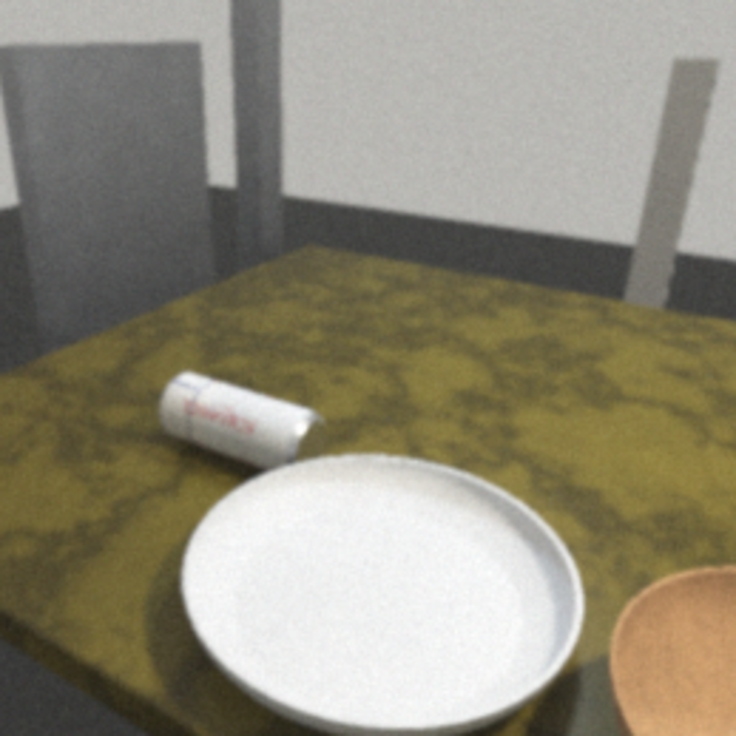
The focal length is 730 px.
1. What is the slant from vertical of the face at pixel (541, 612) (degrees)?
60
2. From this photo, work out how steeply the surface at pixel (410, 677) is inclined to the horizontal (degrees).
0
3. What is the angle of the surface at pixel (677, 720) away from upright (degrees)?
56
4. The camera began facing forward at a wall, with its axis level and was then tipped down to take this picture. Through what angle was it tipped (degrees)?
25
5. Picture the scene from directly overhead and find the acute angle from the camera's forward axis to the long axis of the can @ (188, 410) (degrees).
63
